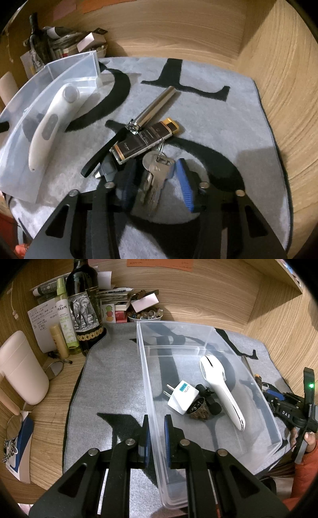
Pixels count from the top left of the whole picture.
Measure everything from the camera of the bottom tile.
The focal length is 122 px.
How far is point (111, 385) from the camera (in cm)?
20.2
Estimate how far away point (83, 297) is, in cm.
14.6
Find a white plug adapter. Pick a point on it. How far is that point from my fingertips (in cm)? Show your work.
Where the fingertips would meet: pixel (158, 419), depth ≈ 13.1 cm
White plug adapter: pixel (184, 397), depth ≈ 15.3 cm
Ahead = object depth − fingertip depth = 15.3 − 13.1 = 2.2 cm
Right of the fingertips ≈ 3.2 cm
Down from the fingertips ≈ -2.2 cm
Straight-line distance = √(ahead² + right² + down²) = √(2.2² + 3.2² + (-2.2)²) = 4.5 cm
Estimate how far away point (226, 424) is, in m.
0.175
